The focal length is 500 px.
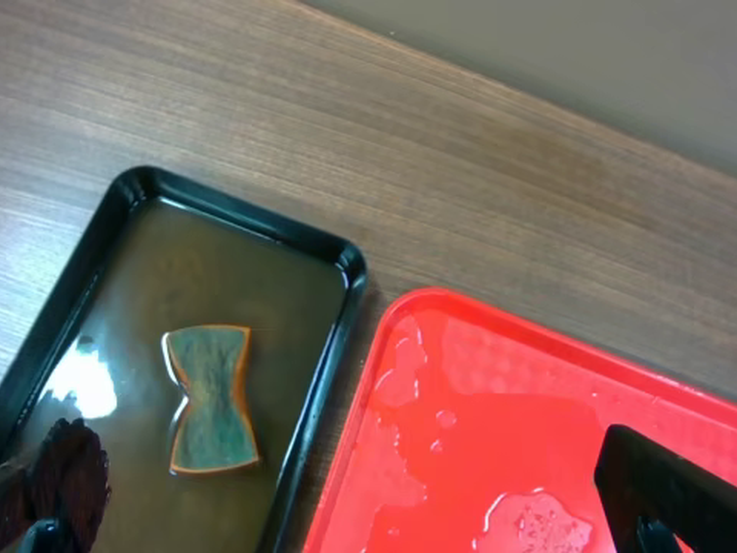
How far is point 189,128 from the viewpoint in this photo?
0.400 metres

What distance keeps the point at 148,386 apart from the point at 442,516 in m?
0.225

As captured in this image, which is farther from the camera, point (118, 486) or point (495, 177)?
point (495, 177)

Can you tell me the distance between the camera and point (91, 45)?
0.403 m

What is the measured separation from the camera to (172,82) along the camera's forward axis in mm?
409

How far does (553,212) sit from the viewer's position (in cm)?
45.0

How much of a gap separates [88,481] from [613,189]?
488mm

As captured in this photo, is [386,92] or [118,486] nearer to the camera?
[118,486]

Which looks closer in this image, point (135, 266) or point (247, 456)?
point (247, 456)

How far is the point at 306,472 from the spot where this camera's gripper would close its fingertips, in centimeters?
27.0

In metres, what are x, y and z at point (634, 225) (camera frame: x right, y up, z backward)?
(0.245, 0.047, -0.465)

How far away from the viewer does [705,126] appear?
18.94 inches

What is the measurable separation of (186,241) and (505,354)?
26.1cm

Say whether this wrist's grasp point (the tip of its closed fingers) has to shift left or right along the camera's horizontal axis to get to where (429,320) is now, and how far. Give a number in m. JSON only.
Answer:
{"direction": "right", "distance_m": 0.051}

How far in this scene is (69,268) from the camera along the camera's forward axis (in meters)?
0.320

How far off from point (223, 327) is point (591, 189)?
13.85 inches

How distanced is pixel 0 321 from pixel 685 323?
54.2 cm

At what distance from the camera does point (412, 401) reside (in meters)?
0.371

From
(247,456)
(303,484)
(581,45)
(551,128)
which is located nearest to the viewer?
(247,456)

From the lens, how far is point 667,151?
1.639ft

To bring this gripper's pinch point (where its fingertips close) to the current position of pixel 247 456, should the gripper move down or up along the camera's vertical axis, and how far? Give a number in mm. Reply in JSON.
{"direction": "down", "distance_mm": 79}

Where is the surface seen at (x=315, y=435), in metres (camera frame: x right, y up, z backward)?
(-0.038, -0.112, -0.349)

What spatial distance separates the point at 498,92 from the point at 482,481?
345 millimetres

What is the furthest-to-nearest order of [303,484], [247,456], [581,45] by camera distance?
[581,45] → [303,484] → [247,456]

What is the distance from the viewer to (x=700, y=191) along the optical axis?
0.493m

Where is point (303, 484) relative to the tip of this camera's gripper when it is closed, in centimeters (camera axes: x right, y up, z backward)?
(-4.1, -10.9, -24.4)

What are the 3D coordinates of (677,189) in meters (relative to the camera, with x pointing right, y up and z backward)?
(0.298, 0.084, -0.488)
